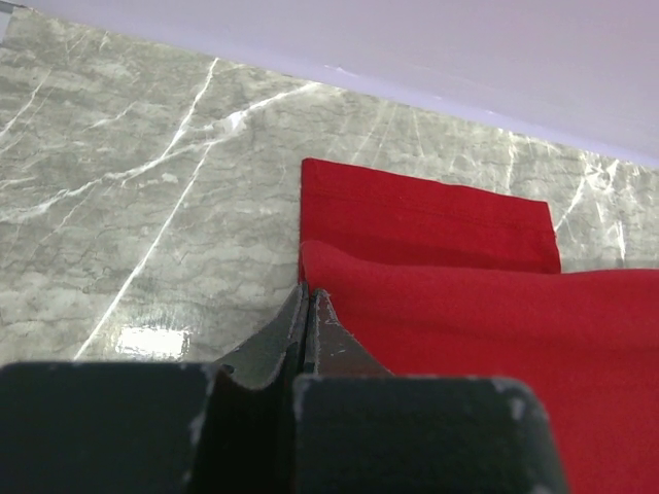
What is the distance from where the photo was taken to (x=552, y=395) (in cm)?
24.7

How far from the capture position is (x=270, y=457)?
2.42 inches

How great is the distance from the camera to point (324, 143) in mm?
268

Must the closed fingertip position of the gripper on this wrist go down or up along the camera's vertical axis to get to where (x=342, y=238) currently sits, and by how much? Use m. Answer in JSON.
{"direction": "up", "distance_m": 0.025}

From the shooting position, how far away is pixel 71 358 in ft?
0.662

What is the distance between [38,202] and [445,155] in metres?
0.256

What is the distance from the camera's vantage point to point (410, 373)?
236 millimetres

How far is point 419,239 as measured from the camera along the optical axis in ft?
0.874

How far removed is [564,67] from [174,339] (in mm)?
293

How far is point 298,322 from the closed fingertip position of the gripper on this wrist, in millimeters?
43

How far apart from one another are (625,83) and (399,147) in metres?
0.157

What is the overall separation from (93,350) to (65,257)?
51mm

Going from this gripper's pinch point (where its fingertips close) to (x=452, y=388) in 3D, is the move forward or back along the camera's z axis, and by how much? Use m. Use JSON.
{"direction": "back", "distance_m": 0.116}

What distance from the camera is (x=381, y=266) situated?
24.4cm

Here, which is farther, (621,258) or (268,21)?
(621,258)

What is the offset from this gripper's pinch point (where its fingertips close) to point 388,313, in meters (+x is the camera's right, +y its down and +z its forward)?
(0.041, 0.019, 0.083)

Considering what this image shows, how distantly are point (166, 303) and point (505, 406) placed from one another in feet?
0.704

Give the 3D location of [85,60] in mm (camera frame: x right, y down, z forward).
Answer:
(-144, -113, 237)

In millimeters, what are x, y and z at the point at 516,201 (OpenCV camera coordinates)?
(140, -36, 298)

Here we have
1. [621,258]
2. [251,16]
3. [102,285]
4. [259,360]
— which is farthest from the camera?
[621,258]

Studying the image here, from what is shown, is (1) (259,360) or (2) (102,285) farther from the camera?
(2) (102,285)

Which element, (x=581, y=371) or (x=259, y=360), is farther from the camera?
(x=581, y=371)

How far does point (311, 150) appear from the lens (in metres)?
0.264

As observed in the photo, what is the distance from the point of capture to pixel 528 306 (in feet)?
0.831

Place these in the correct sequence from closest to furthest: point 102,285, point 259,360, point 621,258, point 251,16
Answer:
1. point 259,360
2. point 102,285
3. point 251,16
4. point 621,258

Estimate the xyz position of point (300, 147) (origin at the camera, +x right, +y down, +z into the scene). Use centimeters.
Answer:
(-1.8, -6.6, 26.2)

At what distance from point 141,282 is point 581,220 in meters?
0.318
